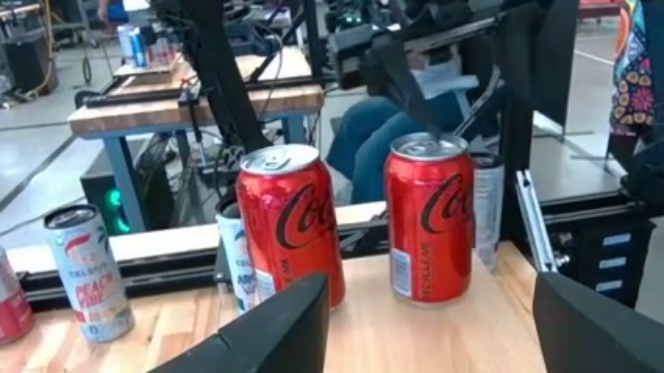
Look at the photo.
**After a 180-degree roll of the camera about its lens axis, is the slim can at pixel [227, 217] pictured to the right or left of the red can at pixel [428, 164]?
(A) right (B) left**
A

**In this frame rotated by 180 degrees, is the slim can at pixel [227, 217] to the right or left of the red can at pixel [428, 164]?
(A) right (B) left**
A

